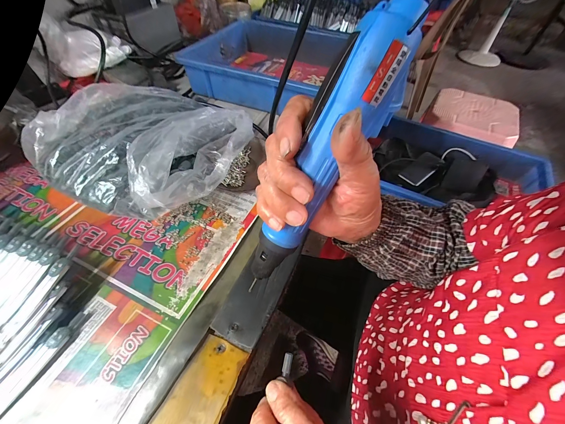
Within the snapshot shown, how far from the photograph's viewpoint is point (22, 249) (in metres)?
0.25

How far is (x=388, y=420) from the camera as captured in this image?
250 millimetres

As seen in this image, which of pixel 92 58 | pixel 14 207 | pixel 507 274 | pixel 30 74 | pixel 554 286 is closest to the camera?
pixel 554 286

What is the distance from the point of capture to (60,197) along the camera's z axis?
33.8 centimetres

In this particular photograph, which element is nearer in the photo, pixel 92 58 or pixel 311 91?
pixel 311 91

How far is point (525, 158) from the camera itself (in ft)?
1.89

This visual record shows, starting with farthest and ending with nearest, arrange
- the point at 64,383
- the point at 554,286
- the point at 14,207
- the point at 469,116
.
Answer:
the point at 469,116 > the point at 14,207 > the point at 64,383 > the point at 554,286

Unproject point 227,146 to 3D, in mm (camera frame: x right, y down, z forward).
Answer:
(-86, -101, 373)

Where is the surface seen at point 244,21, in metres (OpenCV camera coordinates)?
(-0.104, -0.523, 0.658)

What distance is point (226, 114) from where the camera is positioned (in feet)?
1.33

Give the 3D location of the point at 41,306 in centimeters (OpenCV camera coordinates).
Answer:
(-22.9, 9.0, 22.7)

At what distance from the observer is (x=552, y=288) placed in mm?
159

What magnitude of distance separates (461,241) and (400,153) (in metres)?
0.44

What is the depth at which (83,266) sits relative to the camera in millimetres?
277

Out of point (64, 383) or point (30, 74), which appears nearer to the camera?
point (64, 383)

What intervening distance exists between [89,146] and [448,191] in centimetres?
69.4

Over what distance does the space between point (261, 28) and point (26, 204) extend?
0.64 meters

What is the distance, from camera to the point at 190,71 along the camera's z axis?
485 millimetres

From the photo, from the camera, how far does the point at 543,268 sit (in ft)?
0.55

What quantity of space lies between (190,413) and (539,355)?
25.9 cm

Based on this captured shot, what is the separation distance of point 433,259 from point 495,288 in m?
0.07

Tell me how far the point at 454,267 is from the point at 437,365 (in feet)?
0.37

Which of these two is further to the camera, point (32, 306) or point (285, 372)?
point (32, 306)
